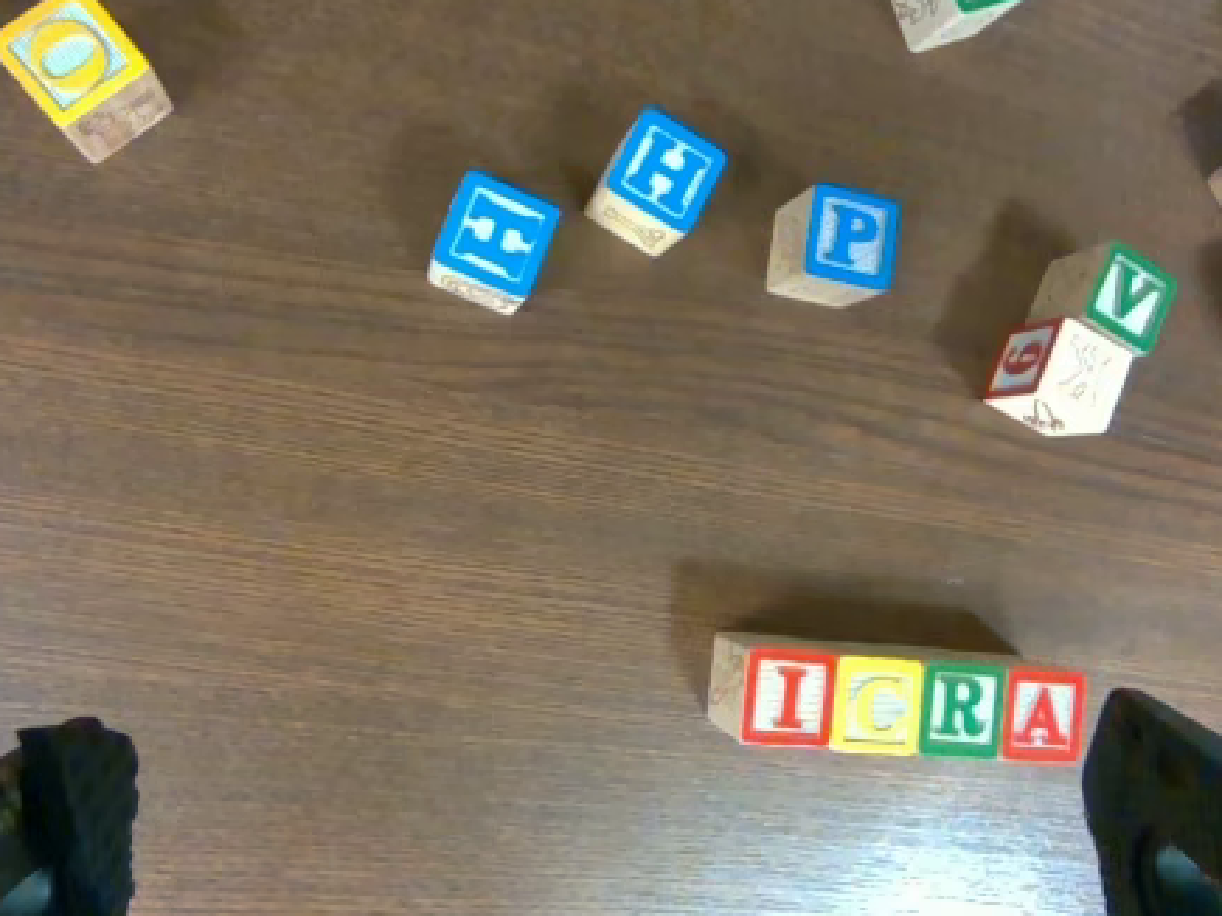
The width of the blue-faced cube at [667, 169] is 0.032 m.
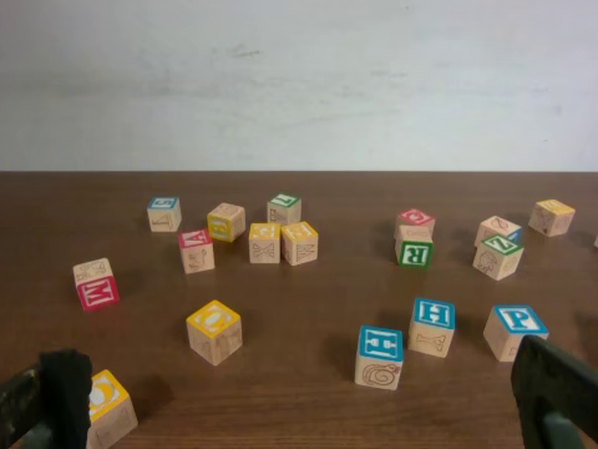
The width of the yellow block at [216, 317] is 0.027 m.
